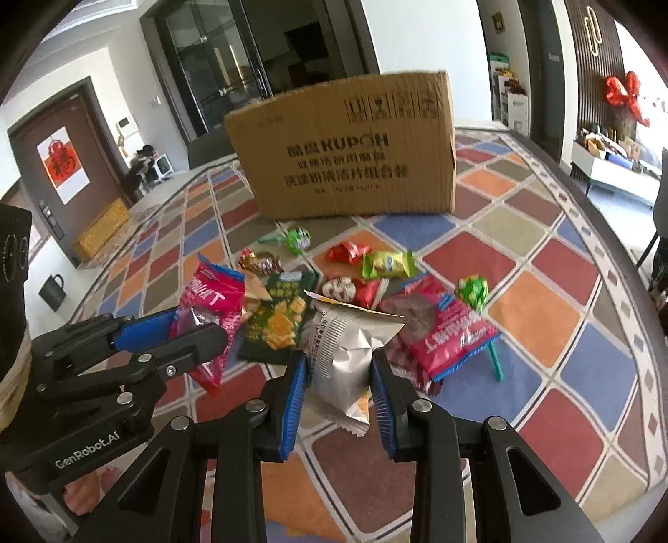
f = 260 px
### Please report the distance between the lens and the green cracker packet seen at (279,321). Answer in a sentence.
The estimated depth of the green cracker packet seen at (279,321) from the camera is 19.1 centimetres.

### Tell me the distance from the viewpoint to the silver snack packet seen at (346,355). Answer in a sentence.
The distance between the lens and the silver snack packet seen at (346,355) is 10.7 centimetres.

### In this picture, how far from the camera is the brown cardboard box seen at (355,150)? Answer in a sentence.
The brown cardboard box seen at (355,150) sits 21.5 centimetres from the camera.

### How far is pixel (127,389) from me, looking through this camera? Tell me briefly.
Along the camera's viewing axis, pixel (127,389) is 6.5 centimetres out.

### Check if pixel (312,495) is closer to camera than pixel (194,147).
Yes.

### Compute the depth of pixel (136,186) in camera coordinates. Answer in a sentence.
From the viewpoint of this photo, pixel (136,186) is 162.9 centimetres away.

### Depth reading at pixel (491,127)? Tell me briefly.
Looking through the camera, pixel (491,127) is about 46.4 centimetres away.

